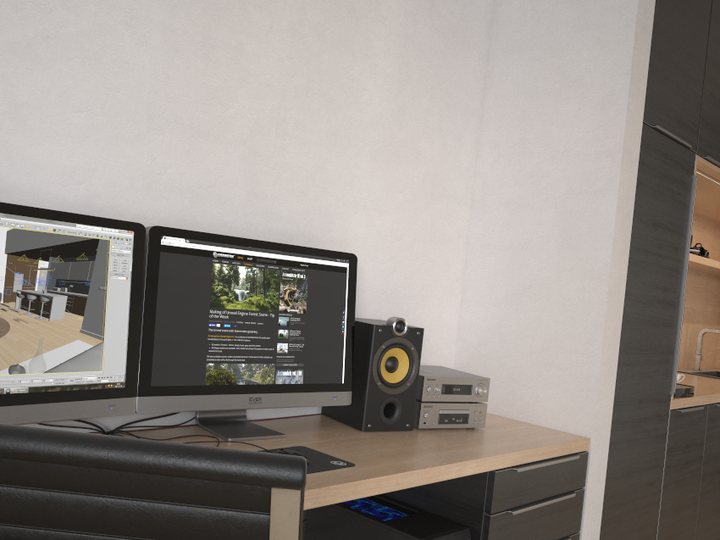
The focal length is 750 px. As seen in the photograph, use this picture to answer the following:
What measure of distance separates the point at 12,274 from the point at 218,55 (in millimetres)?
866

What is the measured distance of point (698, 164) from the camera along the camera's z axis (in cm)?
334

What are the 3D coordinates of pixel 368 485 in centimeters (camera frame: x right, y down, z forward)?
(2, 50, 177)

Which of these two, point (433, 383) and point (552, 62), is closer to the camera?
point (433, 383)

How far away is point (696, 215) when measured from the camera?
5.05 meters

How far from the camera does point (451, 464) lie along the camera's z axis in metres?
2.02

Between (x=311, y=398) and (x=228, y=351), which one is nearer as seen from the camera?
(x=228, y=351)

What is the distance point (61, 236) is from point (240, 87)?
2.43 ft

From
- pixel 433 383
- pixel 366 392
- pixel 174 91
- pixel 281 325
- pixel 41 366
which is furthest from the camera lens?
pixel 433 383

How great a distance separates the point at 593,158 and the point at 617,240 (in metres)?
0.31

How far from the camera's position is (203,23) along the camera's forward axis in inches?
79.5

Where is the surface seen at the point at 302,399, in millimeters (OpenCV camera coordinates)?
(-165, 372, 2163)

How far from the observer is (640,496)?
3050 millimetres

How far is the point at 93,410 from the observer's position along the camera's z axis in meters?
1.70

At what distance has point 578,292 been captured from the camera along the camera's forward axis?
2734 mm

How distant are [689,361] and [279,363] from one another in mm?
3909

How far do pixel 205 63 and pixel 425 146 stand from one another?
1.03 metres

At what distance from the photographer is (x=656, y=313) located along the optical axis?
303cm

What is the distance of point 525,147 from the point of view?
292 cm

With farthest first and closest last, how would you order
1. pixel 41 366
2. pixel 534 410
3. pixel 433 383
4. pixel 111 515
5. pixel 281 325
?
1. pixel 534 410
2. pixel 433 383
3. pixel 281 325
4. pixel 41 366
5. pixel 111 515

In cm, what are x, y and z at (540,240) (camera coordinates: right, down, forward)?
(68, -11, 285)

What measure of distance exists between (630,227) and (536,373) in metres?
0.63

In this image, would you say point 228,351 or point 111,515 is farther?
point 228,351
